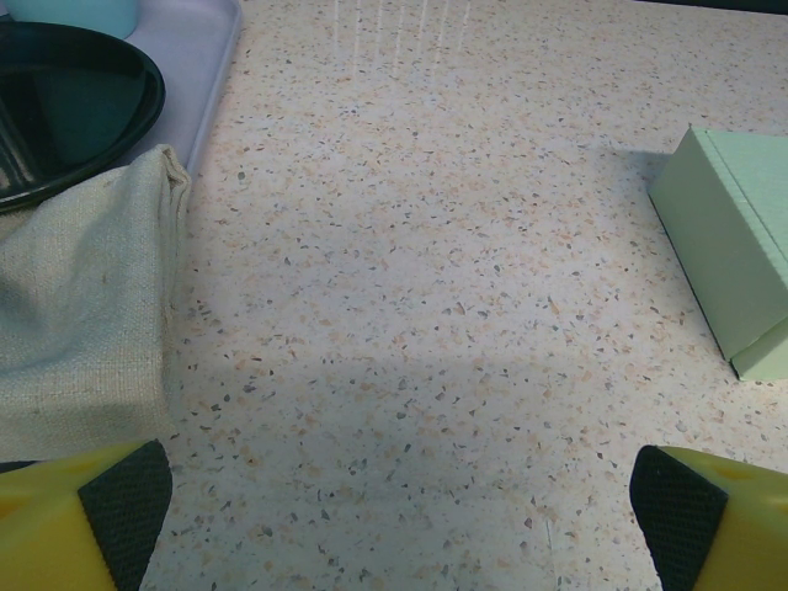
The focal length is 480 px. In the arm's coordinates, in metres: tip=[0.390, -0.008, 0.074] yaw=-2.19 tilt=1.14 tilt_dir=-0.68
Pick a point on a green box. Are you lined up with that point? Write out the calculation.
Green box: at (720, 190)
Spot straight below the gripper: (374, 537)
Offset right in the picture ≈ 0.138 m
Offset up in the picture ≈ 0.129 m
Picture right, in the arm's axes = (cos(yaw), sin(yaw)) = (cos(-2.19), sin(-2.19)) = (-0.580, -0.814)
Picture up, in the arm's axes = (-sin(yaw), cos(yaw)) = (0.814, -0.580)
Move = offset right × picture right + offset up × picture up = 0.138 × (-0.580, -0.814) + 0.129 × (0.814, -0.580) = (0.025, -0.187) m
Goal = tip + move = (0.390, -0.008) + (0.025, -0.187) = (0.415, -0.195) m
Distance to move = √(0.025² + (-0.187)²) = 0.189 m
Lined up (within 0.02 m)? 0.189 ≥ 0.02, so no
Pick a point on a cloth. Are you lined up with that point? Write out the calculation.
Cloth: at (89, 259)
Spot straight below the gripper: (374, 537)
Offset right in the picture ≈ -0.098 m
Offset up in the picture ≈ 0.072 m
Picture right, in the arm's axes = (cos(yaw), sin(yaw)) = (cos(-2.19), sin(-2.19)) = (-0.580, -0.814)
Picture up, in the arm's axes = (-sin(yaw), cos(yaw)) = (0.814, -0.580)
Move = offset right × picture right + offset up × picture up = -0.098 × (-0.580, -0.814) + 0.072 × (0.814, -0.580) = (0.115, 0.038) m
Goal = tip + move = (0.390, -0.008) + (0.115, 0.038) = (0.505, 0.030) m
Distance to move = √(0.115² + 0.038²) = 0.121 m
Lined up (within 0.02 m)? 0.121 ≥ 0.02, so no
